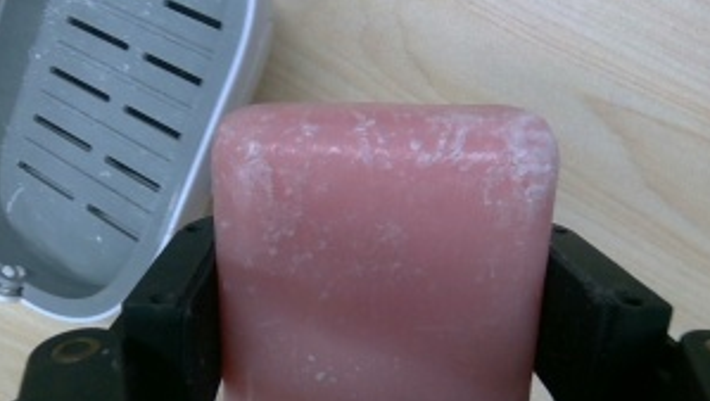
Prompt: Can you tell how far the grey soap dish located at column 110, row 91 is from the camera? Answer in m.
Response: It's roughly 0.155m from the lens.

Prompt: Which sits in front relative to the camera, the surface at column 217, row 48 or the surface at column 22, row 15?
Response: The surface at column 217, row 48 is nearer.

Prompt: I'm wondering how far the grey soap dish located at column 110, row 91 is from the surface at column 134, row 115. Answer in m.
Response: roughly 0.011m

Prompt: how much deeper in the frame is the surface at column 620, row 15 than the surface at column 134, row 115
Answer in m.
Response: 0.023m farther.

